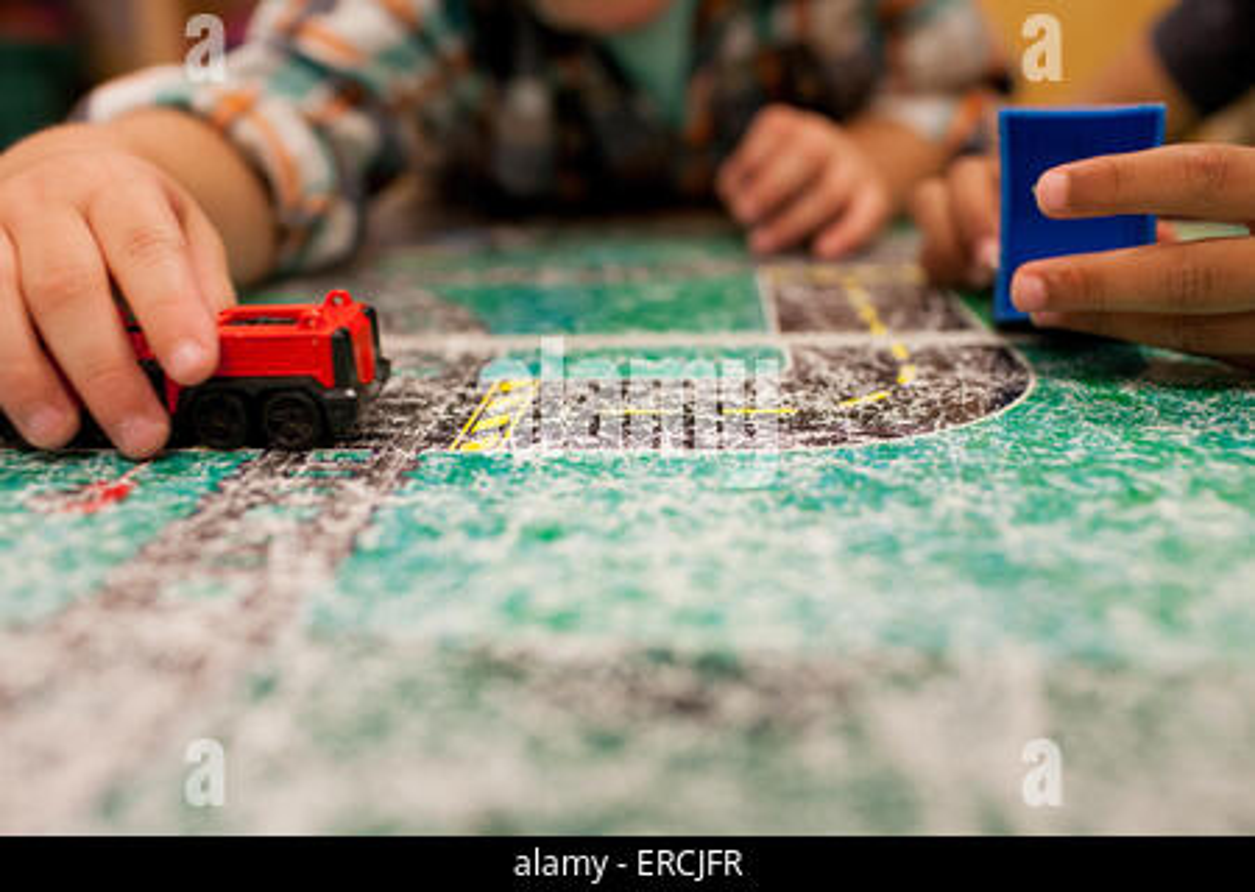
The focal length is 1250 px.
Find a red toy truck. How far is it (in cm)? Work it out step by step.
Location: (280, 374)
Opposite edges: (165, 405), (377, 347)
Span in the image = √((377 − 165)² + (405 − 347)²) = 220 px
Actual span ≈ 5.5 cm
Distance = focal length × actual span / span in the image = 1250 × 5.5 / 220 = 31.2 cm
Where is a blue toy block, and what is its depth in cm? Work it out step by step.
Location: (1052, 151)
Opposite edges: (994, 319), (1105, 110)
Span in the image = √((1105 − 994)² + (319 − 110)²) = 237 px
Actual span ≈ 6.9 cm
Distance = focal length × actual span / span in the image = 1250 × 6.9 / 237 = 36.4 cm
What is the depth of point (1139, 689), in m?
0.222
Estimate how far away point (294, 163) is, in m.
0.500
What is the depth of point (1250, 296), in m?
0.340
